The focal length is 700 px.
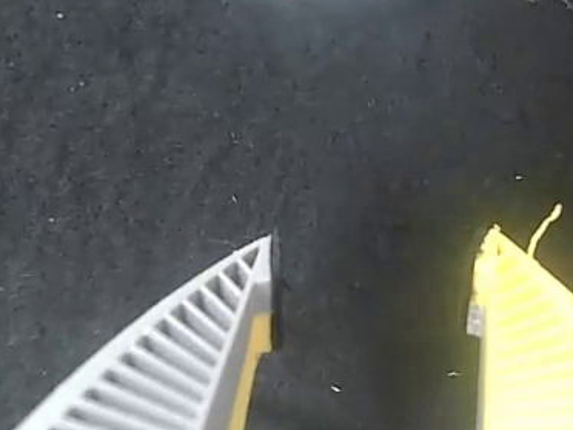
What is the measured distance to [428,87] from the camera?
0.161 m

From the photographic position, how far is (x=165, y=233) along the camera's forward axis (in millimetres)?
163

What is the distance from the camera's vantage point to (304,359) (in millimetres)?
157

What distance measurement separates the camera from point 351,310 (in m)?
0.157

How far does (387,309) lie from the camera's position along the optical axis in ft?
0.513

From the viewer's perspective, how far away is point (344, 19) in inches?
6.48

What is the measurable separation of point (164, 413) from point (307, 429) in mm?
72

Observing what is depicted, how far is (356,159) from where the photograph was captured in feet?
0.526

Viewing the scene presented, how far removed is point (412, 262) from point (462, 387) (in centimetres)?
2.9

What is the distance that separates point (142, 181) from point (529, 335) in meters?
0.097

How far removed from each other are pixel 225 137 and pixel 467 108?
5.7 centimetres

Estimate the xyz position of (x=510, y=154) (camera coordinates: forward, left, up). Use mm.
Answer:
(159, -52, 14)

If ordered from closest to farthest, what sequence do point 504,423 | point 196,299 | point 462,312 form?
point 504,423 → point 196,299 → point 462,312

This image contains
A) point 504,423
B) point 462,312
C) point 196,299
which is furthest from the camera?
point 462,312

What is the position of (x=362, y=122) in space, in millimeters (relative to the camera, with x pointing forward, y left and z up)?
(161, -18, 22)

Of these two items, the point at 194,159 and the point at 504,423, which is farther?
the point at 194,159

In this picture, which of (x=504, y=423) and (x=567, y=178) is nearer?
(x=504, y=423)

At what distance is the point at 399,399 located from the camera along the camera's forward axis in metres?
0.154

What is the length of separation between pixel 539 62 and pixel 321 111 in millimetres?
54

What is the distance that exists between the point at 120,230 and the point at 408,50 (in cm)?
7.9

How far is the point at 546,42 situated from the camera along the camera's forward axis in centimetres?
16.1

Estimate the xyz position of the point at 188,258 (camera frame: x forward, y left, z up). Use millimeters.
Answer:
(161, 22, -10)

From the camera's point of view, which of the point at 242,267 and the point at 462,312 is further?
the point at 462,312
